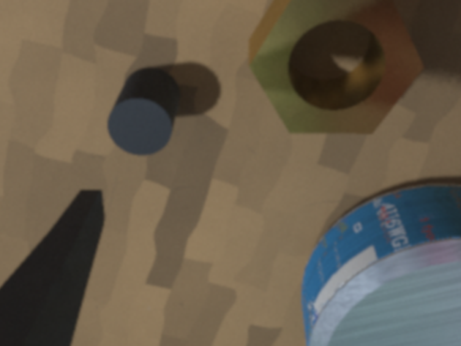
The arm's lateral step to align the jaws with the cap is 5 cm to the left.
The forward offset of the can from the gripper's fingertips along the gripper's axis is 3 cm.
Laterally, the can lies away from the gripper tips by 3 cm to the right.
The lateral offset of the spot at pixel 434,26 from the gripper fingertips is 3 cm to the right.
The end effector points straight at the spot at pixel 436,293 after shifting 3 cm to the right and 5 cm down.
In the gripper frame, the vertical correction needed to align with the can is 6 cm down.
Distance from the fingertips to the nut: 6 cm.
